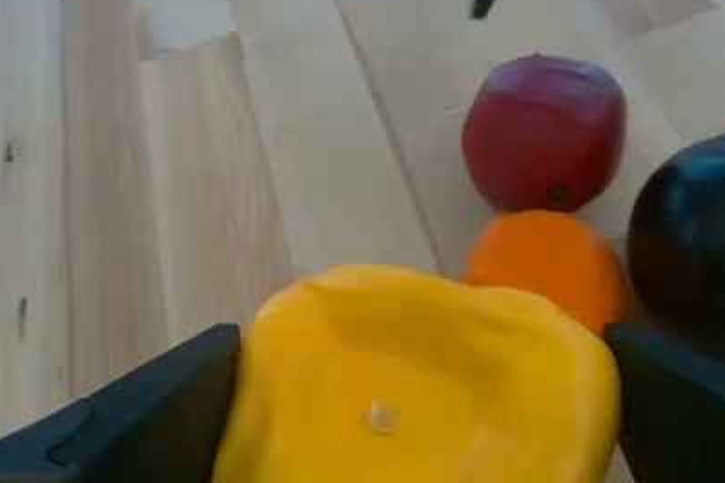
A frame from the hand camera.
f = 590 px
(1) If the photo were rotated 180 degrees, which side of the yellow fruit located at (x=418, y=416) would the small orange fruit located at (x=545, y=267) be on, left or right?
Solution: left
(2) Is it false that the small orange fruit located at (x=545, y=267) is closer to the camera than the yellow fruit located at (x=418, y=416)?
Solution: yes
(3) Would it be false to say the small orange fruit located at (x=545, y=267) is to the left of the yellow fruit located at (x=418, y=416) from the camera's view?
Solution: yes
(4) Would the small orange fruit located at (x=545, y=267) need a longer hook than the yellow fruit located at (x=418, y=416) to pull it in to the camera?
Solution: yes
